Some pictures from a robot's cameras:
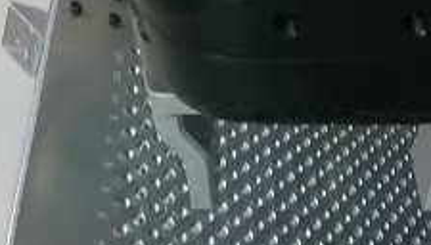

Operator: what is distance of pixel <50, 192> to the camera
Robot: 37.9 cm.
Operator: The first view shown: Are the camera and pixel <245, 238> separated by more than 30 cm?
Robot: Yes.
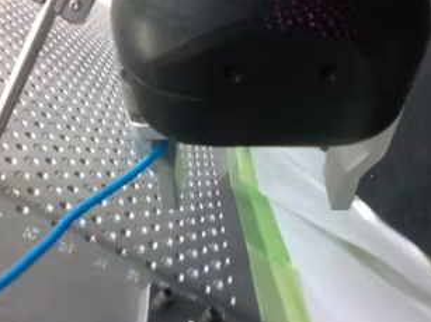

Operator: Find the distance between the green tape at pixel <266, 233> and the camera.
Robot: 39.4 cm.
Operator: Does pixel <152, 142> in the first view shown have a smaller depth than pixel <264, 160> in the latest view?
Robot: Yes.
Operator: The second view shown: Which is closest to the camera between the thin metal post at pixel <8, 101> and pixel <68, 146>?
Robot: The thin metal post at pixel <8, 101>.
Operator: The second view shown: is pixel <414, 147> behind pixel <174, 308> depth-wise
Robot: Yes.
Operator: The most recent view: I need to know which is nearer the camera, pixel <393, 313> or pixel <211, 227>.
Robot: Pixel <211, 227>.
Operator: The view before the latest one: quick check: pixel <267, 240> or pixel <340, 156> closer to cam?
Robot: Pixel <267, 240>.
